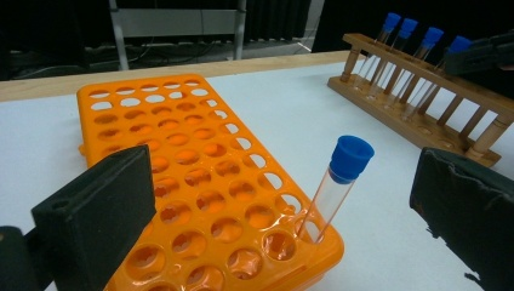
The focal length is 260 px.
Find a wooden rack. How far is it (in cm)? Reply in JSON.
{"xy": [427, 131], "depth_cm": 34.6}
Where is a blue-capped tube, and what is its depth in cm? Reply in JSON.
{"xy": [354, 152], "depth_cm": 11.5}
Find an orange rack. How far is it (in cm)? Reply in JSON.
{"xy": [220, 243], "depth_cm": 14.5}
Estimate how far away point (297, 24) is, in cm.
254.4
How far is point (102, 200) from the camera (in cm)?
6.1
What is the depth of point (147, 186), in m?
0.081
